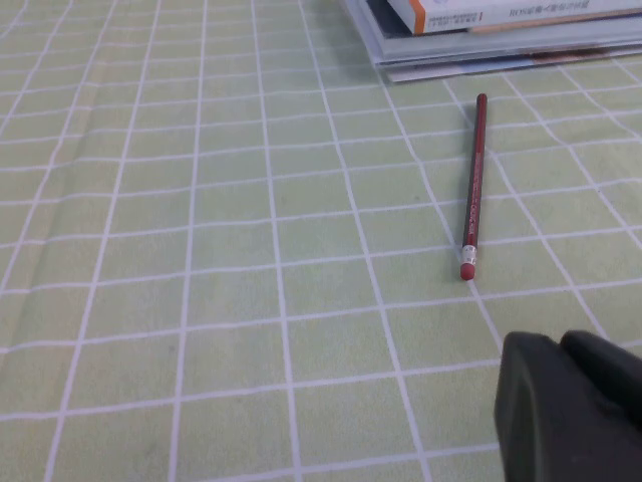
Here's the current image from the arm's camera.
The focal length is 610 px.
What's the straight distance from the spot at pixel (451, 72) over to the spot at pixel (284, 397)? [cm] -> 31.7 centimetres
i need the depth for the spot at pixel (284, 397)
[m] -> 0.259 metres
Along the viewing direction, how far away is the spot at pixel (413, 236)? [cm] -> 33.4 centimetres
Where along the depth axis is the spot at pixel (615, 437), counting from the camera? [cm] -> 7.4 centimetres
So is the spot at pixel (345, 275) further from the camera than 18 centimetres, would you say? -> Yes
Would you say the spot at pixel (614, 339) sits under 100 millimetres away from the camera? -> No
